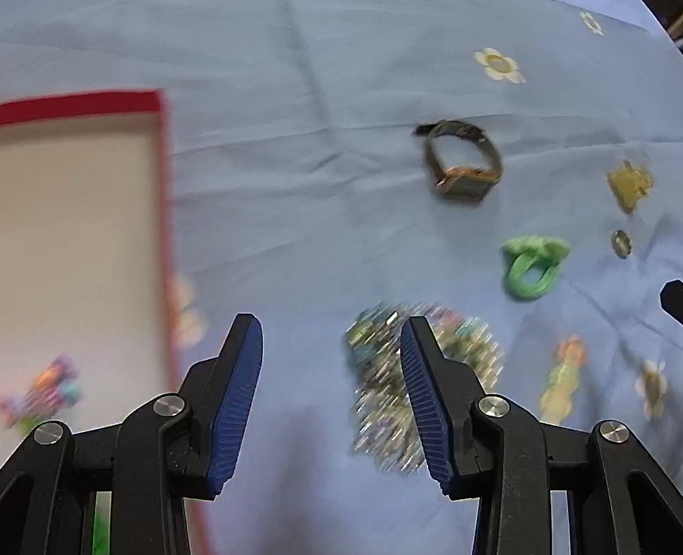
Prompt: Please tell me the depth of the watch near (462, 164) as seen from the camera. [centimetres]
Response: About 27.1 centimeters from the camera.

Prompt: Please tell me the depth of the red-rimmed tray near (164, 208) as seen from the camera. [centimetres]
Response: About 18.7 centimeters from the camera.

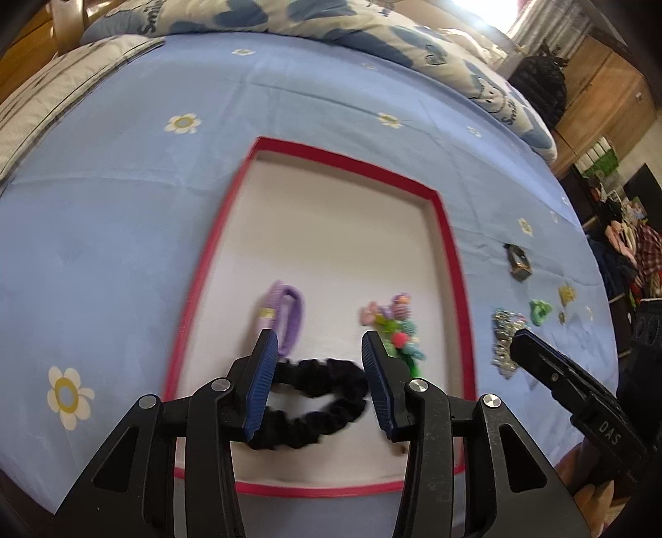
Prompt: Please tell me the depth of the point at (219, 390) as seen from the camera. [centimetres]
Response: About 7.4 centimeters from the camera.

Prompt: Please tell me the depth of the point at (438, 351) as seen from the camera. [centimetres]
Response: About 20.2 centimeters from the camera.

